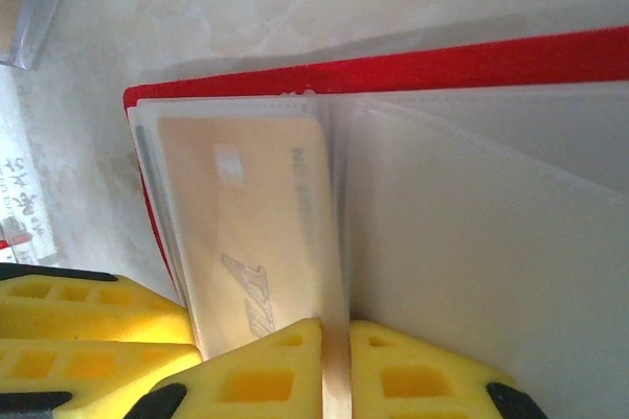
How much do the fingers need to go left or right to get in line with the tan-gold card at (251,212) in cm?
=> left 1.9 centimeters
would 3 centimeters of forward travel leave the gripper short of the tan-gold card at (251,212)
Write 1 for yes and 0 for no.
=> 0
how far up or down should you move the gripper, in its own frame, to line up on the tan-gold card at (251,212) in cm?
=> up 2.7 centimeters
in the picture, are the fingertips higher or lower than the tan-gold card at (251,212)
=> lower
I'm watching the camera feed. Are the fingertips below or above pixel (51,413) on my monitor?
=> above
